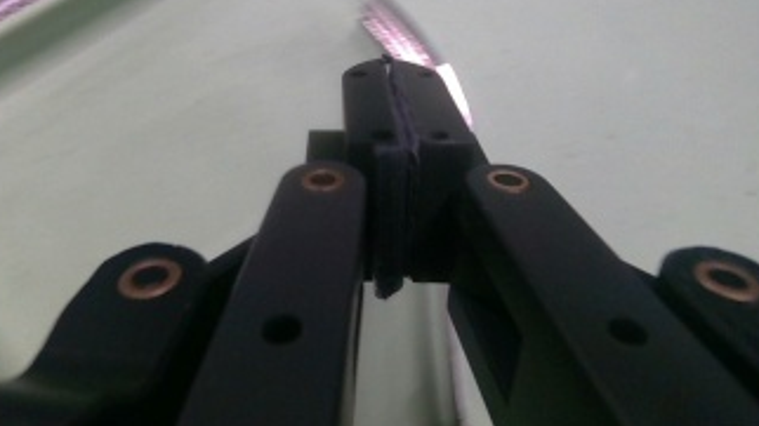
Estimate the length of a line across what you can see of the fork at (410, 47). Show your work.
True size ≈ 4.0 cm
Endpoints: (363, 0), (468, 105)
Size in the image = √((468 − 363)² + (105 − 0)²) = 148 px
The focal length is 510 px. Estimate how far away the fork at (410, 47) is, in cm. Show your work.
Distance from the camera = focal length × true size ÷ size in the image = 510 × 4.0 ÷ 148 = 13.8 cm
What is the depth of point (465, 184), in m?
0.078
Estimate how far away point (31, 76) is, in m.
0.111
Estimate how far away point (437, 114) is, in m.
0.089
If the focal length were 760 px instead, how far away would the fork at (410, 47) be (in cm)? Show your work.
Distance from the camera = focal length × true size ÷ size in the image = 760 × 4.0 ÷ 148 = 20.5 cm
